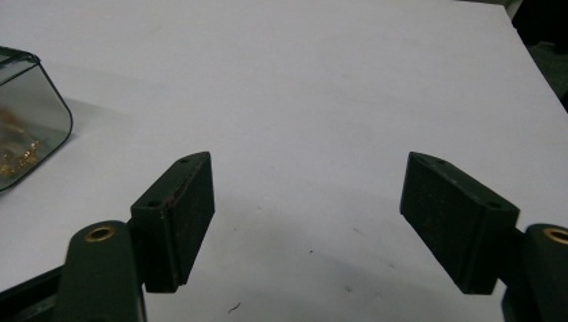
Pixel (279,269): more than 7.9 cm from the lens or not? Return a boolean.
True

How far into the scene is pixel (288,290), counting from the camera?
11.4 cm

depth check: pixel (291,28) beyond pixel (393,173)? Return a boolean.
True

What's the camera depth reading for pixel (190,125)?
18.0 cm

